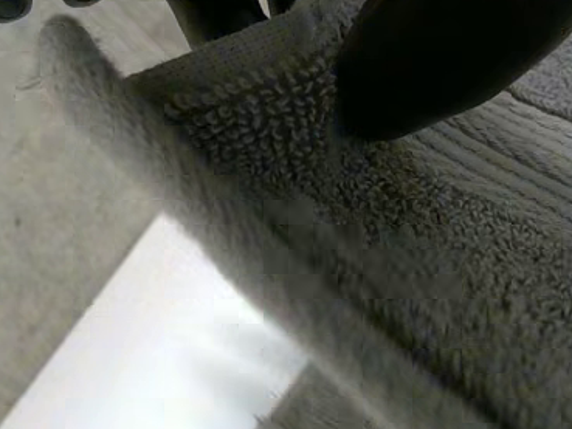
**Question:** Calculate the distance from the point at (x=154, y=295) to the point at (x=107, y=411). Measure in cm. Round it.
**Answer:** 10 centimeters

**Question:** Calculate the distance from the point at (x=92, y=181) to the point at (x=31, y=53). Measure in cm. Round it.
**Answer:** 13 centimeters

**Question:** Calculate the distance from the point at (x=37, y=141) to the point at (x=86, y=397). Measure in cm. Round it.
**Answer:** 24 centimeters

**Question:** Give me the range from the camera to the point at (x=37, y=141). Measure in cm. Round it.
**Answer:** 54 centimeters

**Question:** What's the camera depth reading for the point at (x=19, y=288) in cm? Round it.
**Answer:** 53 centimeters

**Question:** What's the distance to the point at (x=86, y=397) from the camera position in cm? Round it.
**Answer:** 43 centimeters

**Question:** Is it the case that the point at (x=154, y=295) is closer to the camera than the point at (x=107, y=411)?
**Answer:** no

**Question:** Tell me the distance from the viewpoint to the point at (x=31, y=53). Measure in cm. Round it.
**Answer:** 53 centimeters

